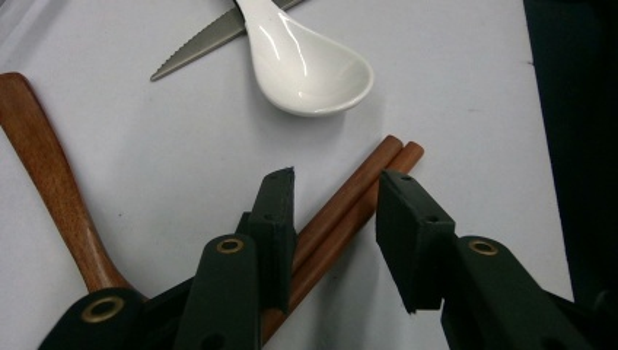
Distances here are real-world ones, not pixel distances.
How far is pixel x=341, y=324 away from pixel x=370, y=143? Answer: 7.1 cm.
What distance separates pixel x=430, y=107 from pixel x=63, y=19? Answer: 18.1 cm.
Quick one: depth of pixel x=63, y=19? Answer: 15.3 cm.
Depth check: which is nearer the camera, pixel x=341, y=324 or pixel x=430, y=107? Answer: Pixel x=341, y=324.
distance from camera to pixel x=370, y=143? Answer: 13.3 cm.
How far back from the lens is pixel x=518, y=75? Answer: 15.1 cm.
